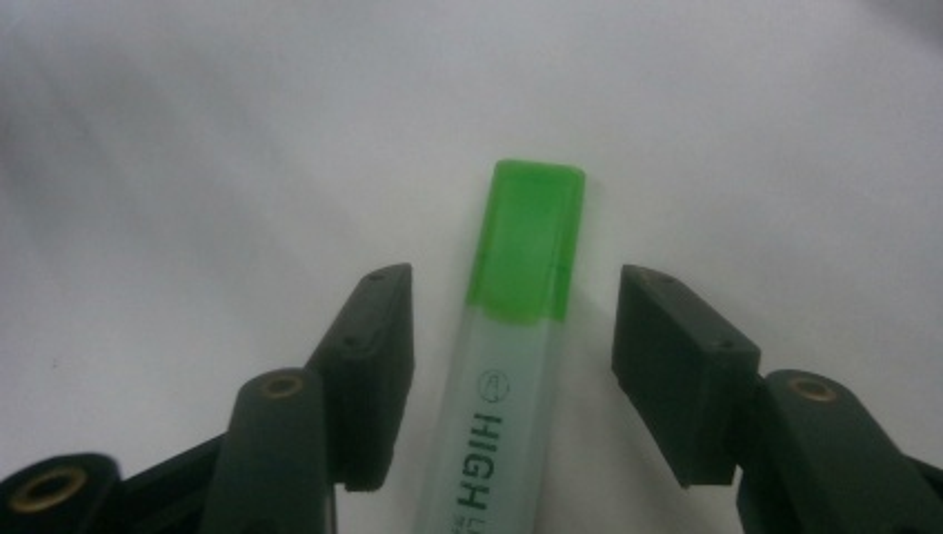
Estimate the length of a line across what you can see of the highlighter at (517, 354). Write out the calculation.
True size ≈ 2.2 cm
Endpoints: (459, 343), (558, 362)
Size in pixels = √((558 - 459)² + (362 - 343)²) = 101 px
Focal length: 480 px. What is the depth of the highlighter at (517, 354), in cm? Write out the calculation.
Depth = focal length × true size / size in pixels = 480 × 2.2 / 101 = 10.5 cm
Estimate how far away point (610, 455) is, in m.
0.109
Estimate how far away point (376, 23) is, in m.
0.156
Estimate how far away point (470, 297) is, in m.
0.112
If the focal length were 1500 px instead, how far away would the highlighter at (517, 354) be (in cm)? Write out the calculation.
Depth = focal length × true size / size in pixels = 1500 × 2.2 / 101 = 32.7 cm
